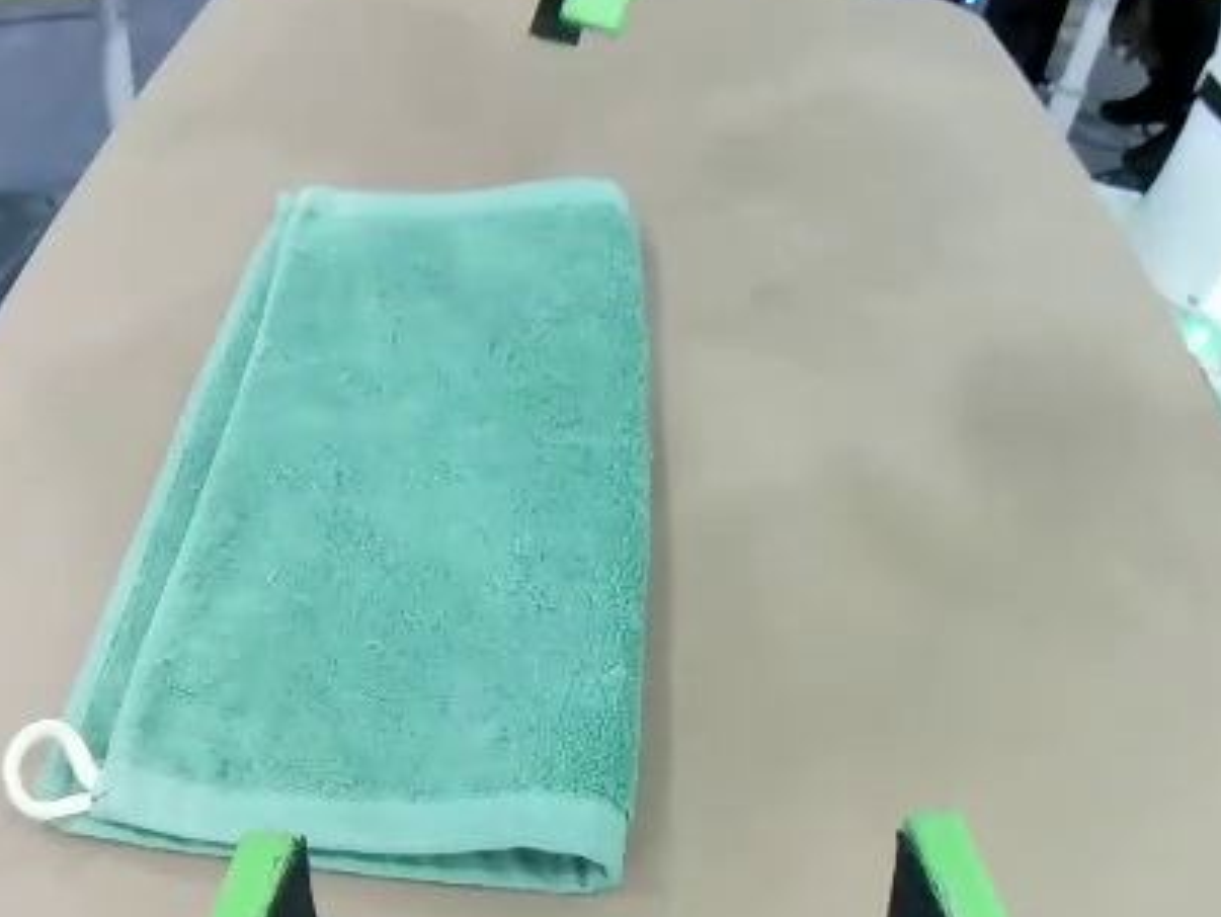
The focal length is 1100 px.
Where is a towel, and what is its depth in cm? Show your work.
Pixel: (408, 520)
Endpoints: (156, 485), (647, 549)
Span in the image = √((647 − 156)² + (549 − 485)²) = 495 px
Real span ≈ 18.4 cm
Depth = focal length × real span ÷ span in the image = 1100 × 18.4 ÷ 495 = 40.9 cm
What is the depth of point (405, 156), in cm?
55.7
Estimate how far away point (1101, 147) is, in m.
2.521
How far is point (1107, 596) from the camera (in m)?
0.408
